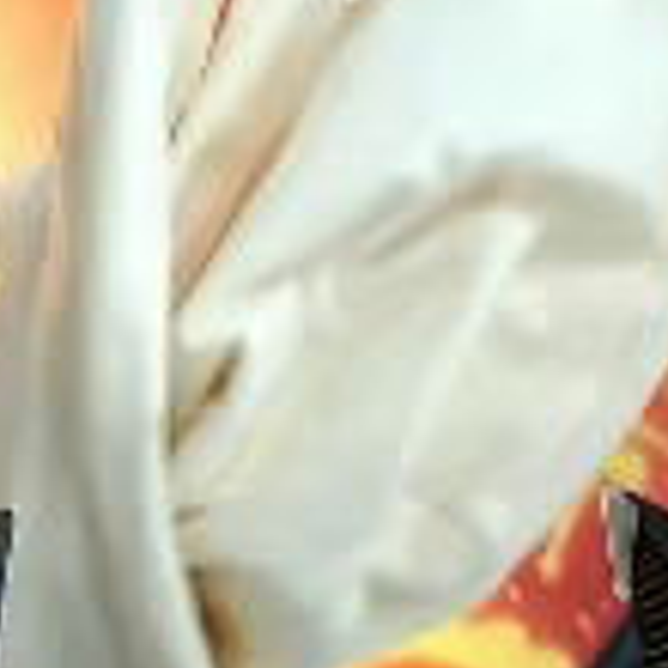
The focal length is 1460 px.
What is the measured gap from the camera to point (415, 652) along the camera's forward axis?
622 millimetres

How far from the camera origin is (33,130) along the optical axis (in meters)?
0.59

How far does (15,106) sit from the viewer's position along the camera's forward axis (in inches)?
23.30

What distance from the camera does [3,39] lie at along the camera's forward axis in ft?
1.97

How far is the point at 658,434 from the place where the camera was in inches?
28.84

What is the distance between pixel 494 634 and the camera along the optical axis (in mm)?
645
